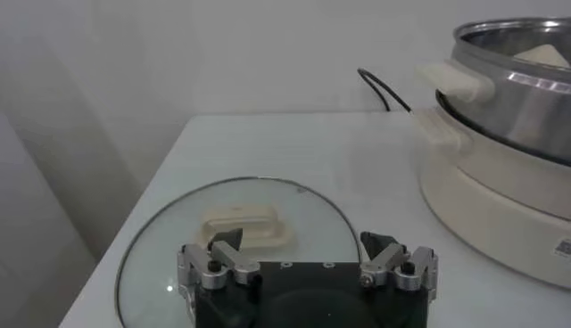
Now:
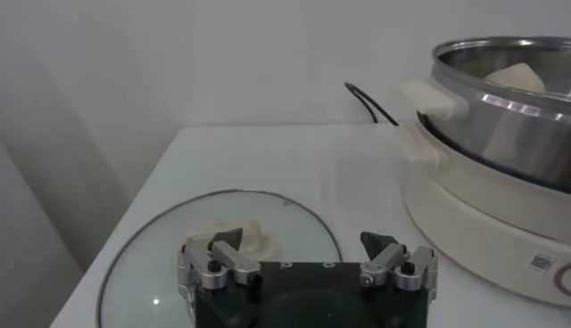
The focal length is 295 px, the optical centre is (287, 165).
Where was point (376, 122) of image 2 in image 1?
[388, 110]
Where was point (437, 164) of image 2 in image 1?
[459, 147]
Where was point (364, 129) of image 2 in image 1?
[377, 117]
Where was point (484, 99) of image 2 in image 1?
[510, 78]
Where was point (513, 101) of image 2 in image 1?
[542, 78]
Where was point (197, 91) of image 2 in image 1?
[208, 79]
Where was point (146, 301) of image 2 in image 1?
[161, 288]
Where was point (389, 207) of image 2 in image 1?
[404, 194]
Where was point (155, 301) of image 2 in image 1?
[169, 288]
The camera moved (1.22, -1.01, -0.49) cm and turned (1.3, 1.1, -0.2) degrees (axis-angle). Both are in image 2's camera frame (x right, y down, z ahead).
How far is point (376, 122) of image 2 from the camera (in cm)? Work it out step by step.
Same point in image 1: (388, 110)
Lens distortion: small
Corrected for the turn = (388, 110) rotated by (-1.3, -1.1, 0.2) degrees = (382, 118)
Shift in x = 382 - 376 = 6 px, too small to triangulate
Depth ~ 68.4 cm
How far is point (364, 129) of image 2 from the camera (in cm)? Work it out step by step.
Same point in image 1: (377, 117)
Lens distortion: small
Corrected for the turn = (377, 117) rotated by (-1.3, -1.1, 0.2) degrees = (371, 124)
Shift in x = 371 - 364 = 7 px, too small to triangulate
Depth ~ 65.8 cm
